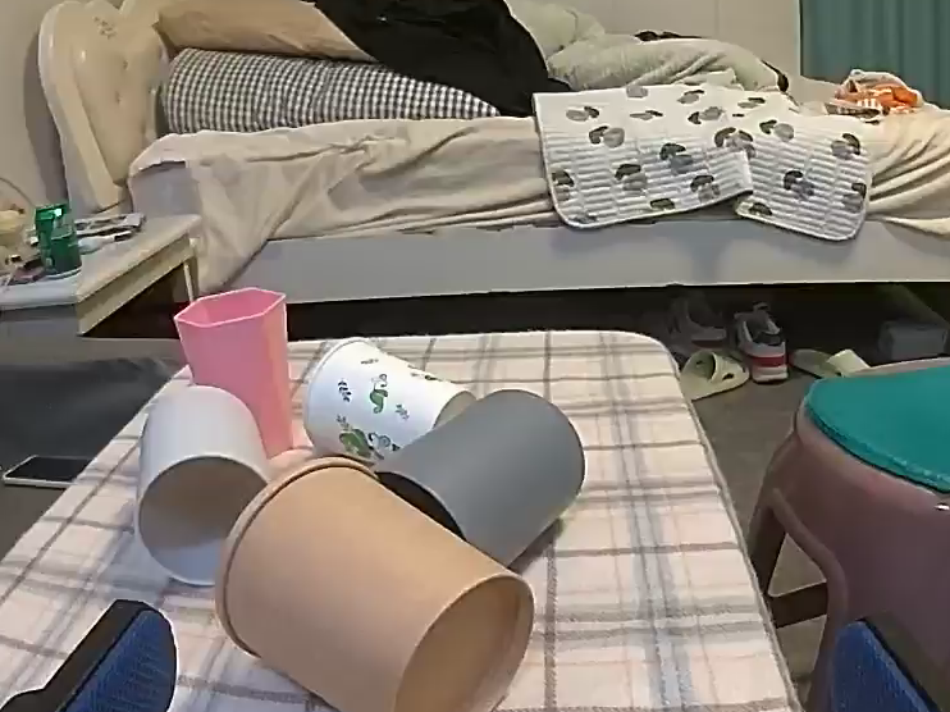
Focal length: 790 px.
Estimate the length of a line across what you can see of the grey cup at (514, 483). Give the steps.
Actual size ≈ 7.0 cm
Edge pixels: (441, 422), (557, 518)
Size in pixels = √((557 − 441)² + (518 − 422)²) = 151 px
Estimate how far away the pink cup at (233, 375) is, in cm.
47.2
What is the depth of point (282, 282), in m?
1.57
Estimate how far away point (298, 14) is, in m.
1.69
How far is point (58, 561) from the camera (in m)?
0.37
